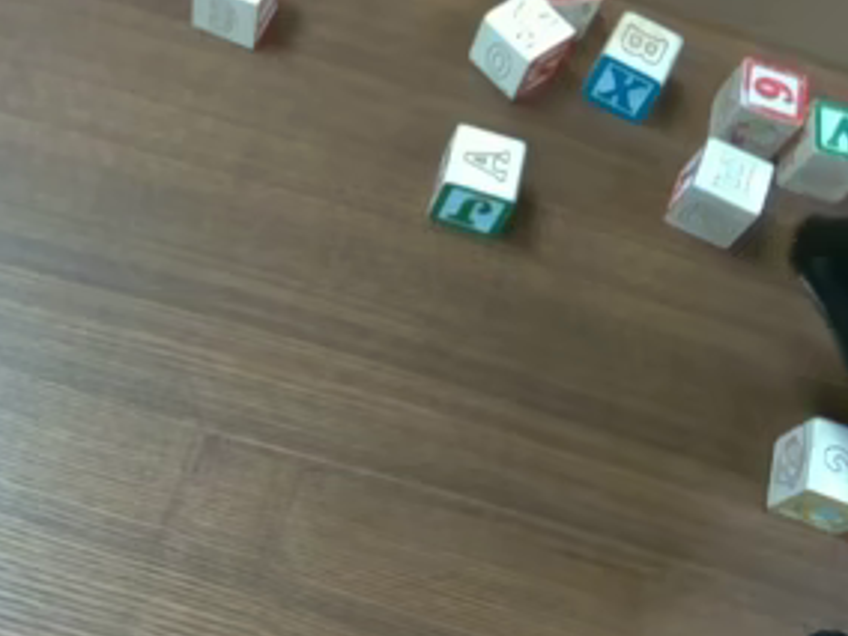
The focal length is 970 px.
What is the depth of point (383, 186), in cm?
41.7
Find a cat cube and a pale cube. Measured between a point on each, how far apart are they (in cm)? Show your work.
Cat cube: at (521, 46), depth ≈ 42.3 cm
Pale cube: at (721, 192), depth ≈ 40.3 cm
Gap across the image ≈ 10.4 cm
Depth gap = 42.3 - 40.3 = 2.0 cm
Total distance = √(gap across the image² + depth gap²) = √(10.4² + 2.0²) = 10.6 cm
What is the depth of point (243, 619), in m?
0.333
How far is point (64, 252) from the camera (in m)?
0.383
